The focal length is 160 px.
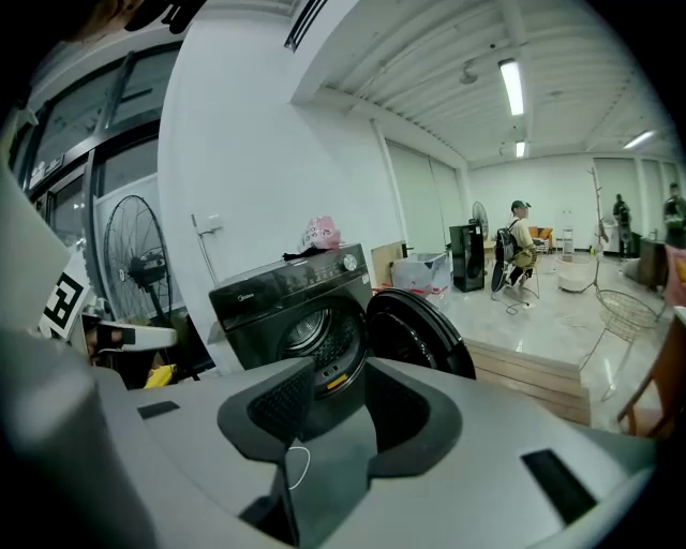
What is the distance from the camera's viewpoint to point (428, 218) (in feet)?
8.491

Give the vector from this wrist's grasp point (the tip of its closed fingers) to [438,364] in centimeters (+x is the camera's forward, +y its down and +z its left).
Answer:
(20.5, 14.6, -23.8)

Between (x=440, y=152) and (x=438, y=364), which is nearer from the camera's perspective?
(x=438, y=364)

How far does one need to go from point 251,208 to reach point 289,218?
11.71 inches

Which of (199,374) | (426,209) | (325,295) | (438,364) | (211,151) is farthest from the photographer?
(426,209)

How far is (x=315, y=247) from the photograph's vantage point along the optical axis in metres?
0.693

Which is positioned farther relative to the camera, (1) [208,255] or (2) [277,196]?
(2) [277,196]

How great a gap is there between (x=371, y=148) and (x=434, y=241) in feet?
6.561

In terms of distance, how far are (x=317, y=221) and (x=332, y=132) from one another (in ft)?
4.496

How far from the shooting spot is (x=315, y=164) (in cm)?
127.1

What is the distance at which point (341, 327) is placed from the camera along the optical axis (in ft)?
2.413

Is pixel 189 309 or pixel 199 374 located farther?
pixel 199 374

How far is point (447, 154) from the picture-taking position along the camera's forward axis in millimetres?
2834

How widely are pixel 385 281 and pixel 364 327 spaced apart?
1.175 meters

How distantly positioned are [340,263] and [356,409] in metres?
0.760

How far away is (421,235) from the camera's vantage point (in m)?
2.470

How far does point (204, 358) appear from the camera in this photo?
117.1 cm

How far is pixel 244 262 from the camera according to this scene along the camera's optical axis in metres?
1.042

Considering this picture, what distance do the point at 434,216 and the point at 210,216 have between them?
11.037 feet

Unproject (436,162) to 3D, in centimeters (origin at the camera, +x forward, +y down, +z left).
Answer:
(286.6, -260.4, -221.9)

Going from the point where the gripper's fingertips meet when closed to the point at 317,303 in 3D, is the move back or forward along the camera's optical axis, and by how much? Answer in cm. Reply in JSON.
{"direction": "forward", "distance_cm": 45.6}

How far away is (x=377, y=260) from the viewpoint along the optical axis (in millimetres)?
1726

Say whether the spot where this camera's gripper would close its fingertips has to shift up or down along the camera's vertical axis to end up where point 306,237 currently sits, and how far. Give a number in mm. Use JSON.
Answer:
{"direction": "up", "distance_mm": 240}

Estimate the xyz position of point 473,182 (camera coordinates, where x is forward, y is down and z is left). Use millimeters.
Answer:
(3517, -2778, -3941)

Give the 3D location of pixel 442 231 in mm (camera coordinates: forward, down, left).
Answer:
(2919, -956, -2124)

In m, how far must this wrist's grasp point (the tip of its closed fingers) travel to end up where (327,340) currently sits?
0.684

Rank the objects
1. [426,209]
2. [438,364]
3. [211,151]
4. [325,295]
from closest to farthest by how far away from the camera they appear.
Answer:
[438,364]
[325,295]
[211,151]
[426,209]
